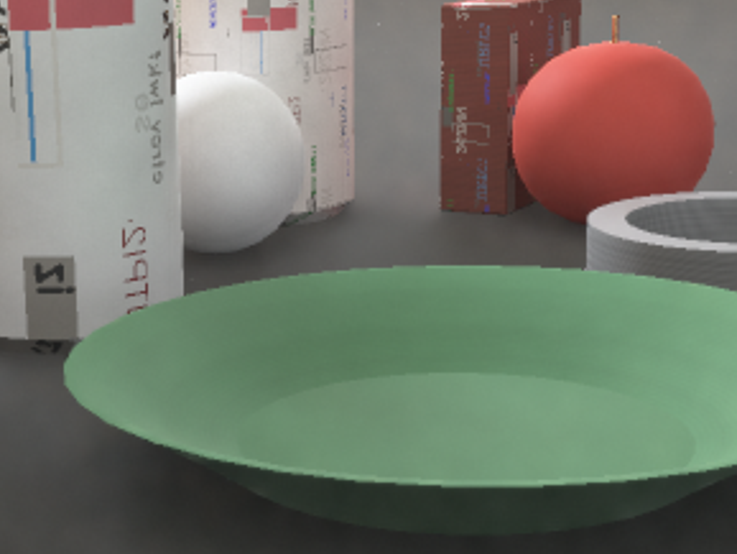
Q1. Depth estimate for the surface at (x=529, y=70), please.
[1] 8.4 in
[2] 4.5 in
[3] 15.6 in
[4] 29.1 in
A1. 4

Q2. In this picture, how far from the camera is the surface at (x=240, y=190)?
[1] 13.2 in
[2] 25.2 in
A2. 2

Q3. Work out which of the surface at (x=126, y=478) and the surface at (x=437, y=506) is closer to the camera.
[1] the surface at (x=126, y=478)
[2] the surface at (x=437, y=506)
A3. 2

